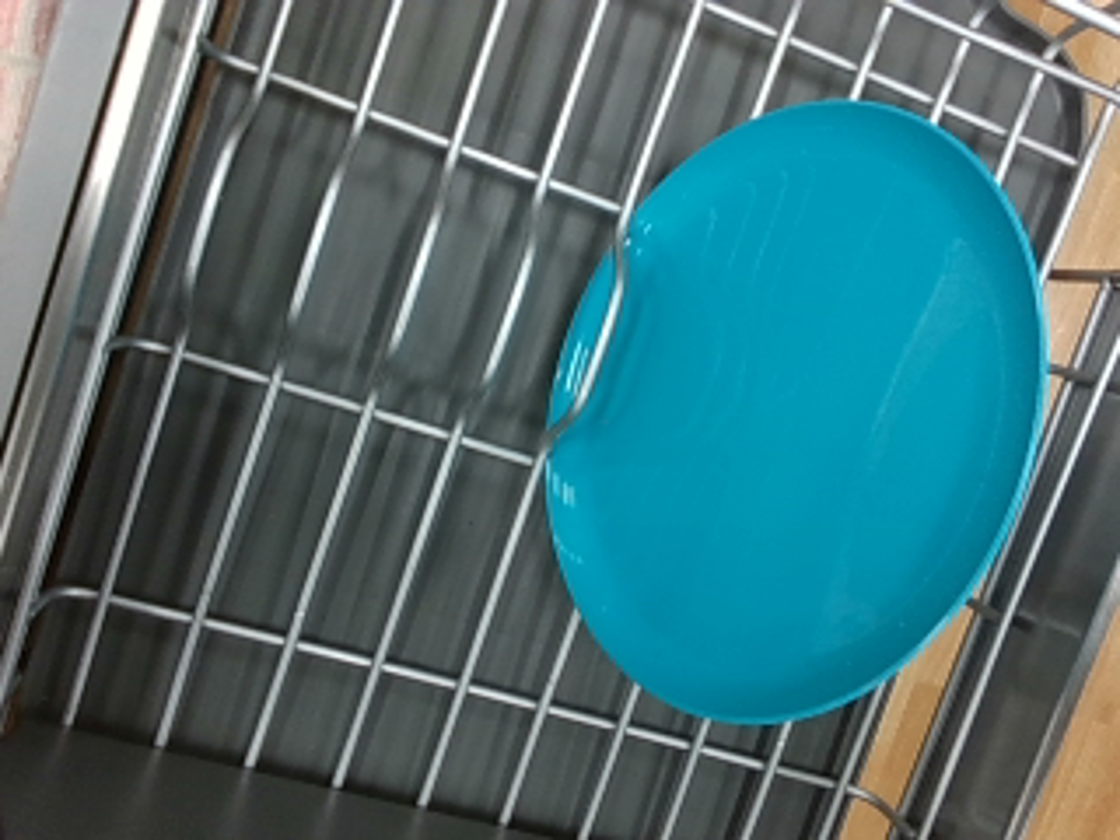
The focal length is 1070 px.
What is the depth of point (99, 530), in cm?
35.5
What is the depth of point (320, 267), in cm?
36.3
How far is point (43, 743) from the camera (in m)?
0.338
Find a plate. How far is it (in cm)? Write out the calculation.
Position in the image: (789, 477)
Opposite edges: (704, 713), (911, 118)
Size in pixels = sqrt((911 - 704)^2 + (713 - 118)^2) = 630 px
Actual size: about 16.9 cm
Distance from the camera = focal length * actual size / size in pixels = 1070 * 16.9 / 630 = 28.7 cm
